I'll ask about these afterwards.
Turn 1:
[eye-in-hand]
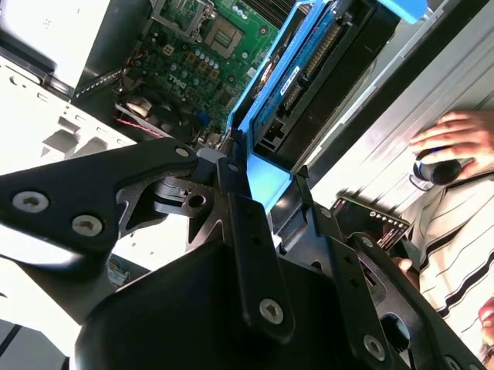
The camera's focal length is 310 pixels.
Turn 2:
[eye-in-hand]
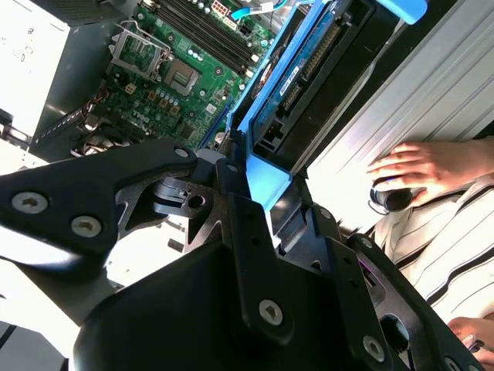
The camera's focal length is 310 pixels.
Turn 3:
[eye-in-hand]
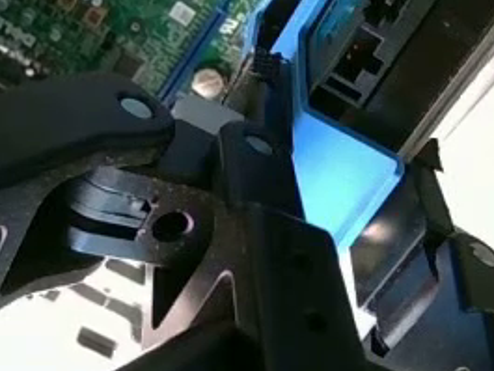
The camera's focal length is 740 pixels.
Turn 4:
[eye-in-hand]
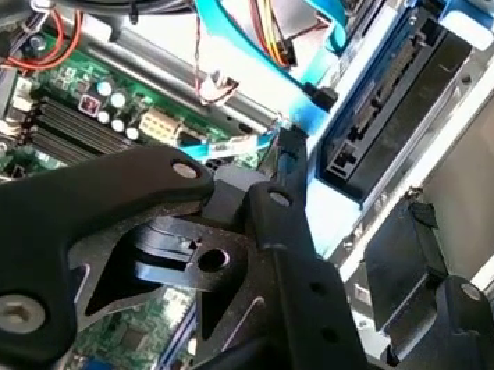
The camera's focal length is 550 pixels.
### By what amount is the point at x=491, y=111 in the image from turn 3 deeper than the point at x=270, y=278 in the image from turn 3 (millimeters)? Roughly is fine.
410 mm

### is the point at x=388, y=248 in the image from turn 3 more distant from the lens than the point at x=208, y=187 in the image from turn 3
yes

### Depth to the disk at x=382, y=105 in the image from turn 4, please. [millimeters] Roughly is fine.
185 mm

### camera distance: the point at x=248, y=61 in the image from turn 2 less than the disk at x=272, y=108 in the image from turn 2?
no

